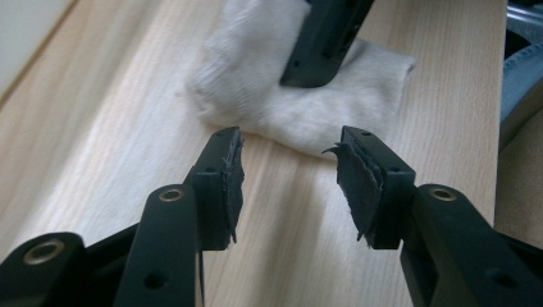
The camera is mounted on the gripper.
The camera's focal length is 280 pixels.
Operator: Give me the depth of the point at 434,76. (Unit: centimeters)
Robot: 14.7 centimeters.
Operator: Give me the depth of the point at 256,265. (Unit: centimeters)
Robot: 11.7 centimeters.
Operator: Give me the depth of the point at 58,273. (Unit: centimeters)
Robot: 4.7 centimeters.
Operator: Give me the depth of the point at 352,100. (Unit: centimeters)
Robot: 12.3 centimeters.
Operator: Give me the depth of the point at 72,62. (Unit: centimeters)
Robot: 14.1 centimeters.
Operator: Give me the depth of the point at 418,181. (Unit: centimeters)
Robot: 13.0 centimeters.
